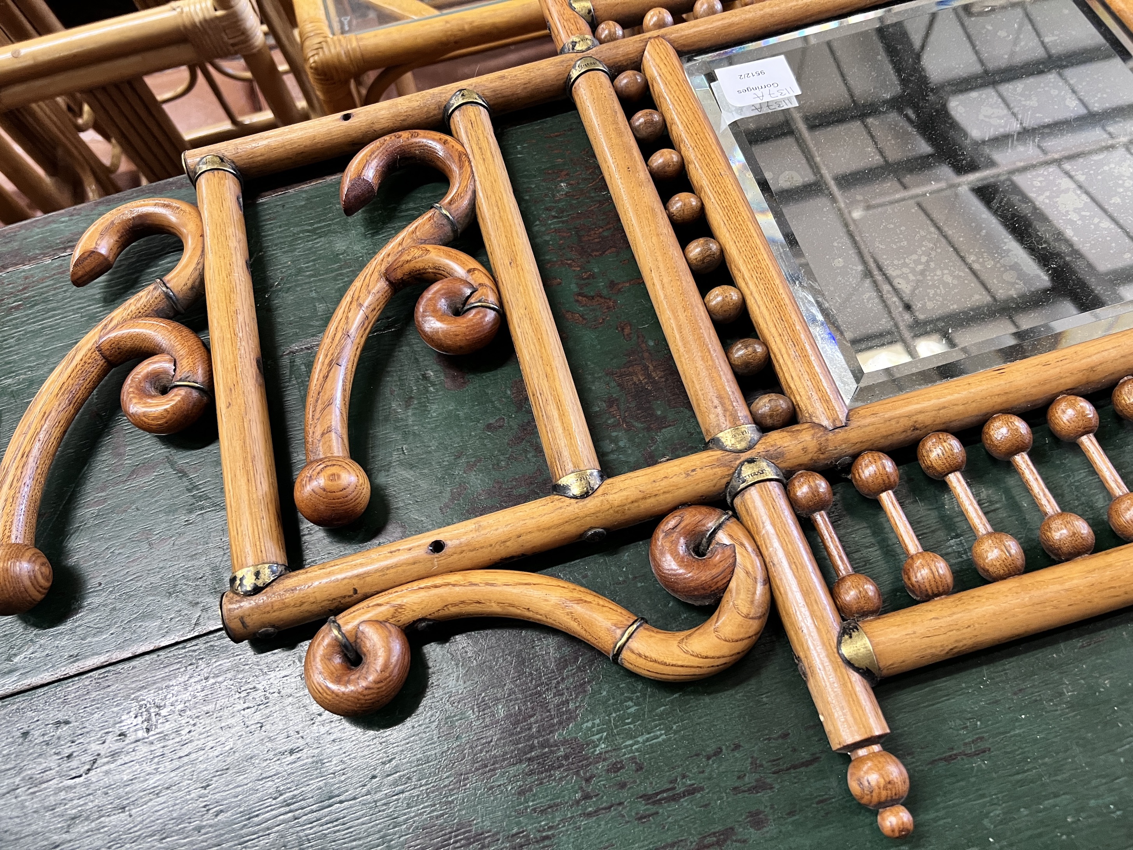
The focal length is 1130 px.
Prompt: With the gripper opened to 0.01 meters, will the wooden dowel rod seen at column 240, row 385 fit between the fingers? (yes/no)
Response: No

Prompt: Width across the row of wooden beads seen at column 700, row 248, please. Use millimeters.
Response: 20

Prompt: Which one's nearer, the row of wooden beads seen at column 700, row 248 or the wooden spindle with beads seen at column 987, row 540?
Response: wooden spindle with beads

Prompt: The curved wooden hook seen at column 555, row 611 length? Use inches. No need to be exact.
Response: 10

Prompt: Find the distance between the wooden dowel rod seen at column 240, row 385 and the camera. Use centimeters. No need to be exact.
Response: 69

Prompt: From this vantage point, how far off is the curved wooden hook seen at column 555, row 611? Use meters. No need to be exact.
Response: 0.62

